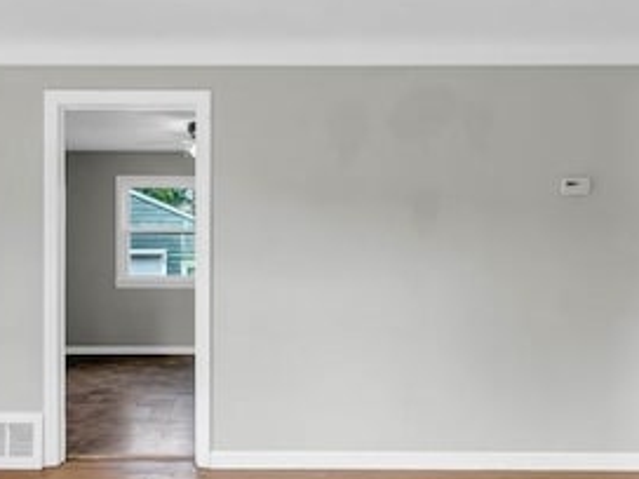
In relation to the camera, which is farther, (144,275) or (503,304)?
(144,275)

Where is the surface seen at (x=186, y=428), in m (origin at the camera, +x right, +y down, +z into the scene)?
(-0.94, 1.32, 4.87)

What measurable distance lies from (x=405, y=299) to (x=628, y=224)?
4.36 feet

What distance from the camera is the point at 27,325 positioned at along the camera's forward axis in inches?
153

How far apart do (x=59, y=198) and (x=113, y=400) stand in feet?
7.85

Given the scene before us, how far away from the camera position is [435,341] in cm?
416

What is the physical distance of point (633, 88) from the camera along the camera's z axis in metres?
4.32

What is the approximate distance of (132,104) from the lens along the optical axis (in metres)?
4.01

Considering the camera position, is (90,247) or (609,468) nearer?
(609,468)

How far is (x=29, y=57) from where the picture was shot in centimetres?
389

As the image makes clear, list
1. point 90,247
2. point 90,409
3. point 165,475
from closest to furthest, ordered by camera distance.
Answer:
point 165,475 → point 90,409 → point 90,247

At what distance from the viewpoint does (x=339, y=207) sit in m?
4.10

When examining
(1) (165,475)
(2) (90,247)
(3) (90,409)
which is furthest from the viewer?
(2) (90,247)

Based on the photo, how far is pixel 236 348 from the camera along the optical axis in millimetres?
4026

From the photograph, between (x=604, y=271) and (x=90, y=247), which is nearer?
(x=604, y=271)

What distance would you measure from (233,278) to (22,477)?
5.20 feet

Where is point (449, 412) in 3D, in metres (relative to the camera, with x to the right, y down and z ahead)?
(0.72, 0.99, 4.16)

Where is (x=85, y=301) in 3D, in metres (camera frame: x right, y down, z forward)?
(-2.82, 0.75, 8.30)

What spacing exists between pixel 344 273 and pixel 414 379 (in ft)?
2.36

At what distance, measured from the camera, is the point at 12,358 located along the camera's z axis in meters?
3.88

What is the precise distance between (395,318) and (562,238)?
1043 millimetres

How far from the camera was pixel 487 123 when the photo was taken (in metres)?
4.22

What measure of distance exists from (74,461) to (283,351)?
4.53 ft
